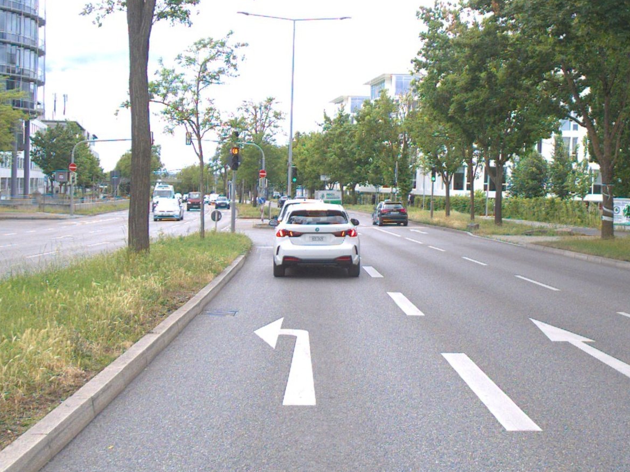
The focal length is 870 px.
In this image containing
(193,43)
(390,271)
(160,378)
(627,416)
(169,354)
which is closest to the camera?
(627,416)

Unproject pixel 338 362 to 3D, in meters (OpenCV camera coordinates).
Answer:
(0.23, 1.16, 8.44)

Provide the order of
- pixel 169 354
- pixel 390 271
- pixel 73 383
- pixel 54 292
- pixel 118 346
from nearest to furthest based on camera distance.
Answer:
1. pixel 73 383
2. pixel 118 346
3. pixel 169 354
4. pixel 54 292
5. pixel 390 271

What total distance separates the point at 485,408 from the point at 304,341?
331cm

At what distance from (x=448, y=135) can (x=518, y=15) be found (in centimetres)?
3070

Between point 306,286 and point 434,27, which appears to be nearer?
point 306,286

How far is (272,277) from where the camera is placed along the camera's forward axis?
17824 millimetres

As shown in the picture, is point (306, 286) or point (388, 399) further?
point (306, 286)

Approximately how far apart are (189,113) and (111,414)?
2110 centimetres

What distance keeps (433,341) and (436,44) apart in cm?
3387

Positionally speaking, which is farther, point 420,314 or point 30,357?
point 420,314

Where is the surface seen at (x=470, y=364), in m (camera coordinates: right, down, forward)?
(1.48, 1.17, 8.25)

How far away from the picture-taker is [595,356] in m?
8.60

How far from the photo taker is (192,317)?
36.6 ft

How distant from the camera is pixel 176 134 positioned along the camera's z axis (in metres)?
28.2

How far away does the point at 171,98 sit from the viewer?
89.3 feet

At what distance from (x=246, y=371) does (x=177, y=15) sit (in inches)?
464

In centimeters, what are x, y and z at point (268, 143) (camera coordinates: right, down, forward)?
(-415, -779, 7680)

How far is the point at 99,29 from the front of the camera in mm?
18326

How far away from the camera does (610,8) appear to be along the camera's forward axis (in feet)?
56.7

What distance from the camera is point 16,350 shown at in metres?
6.59

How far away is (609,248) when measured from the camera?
2325 cm

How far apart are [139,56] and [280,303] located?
6.48m
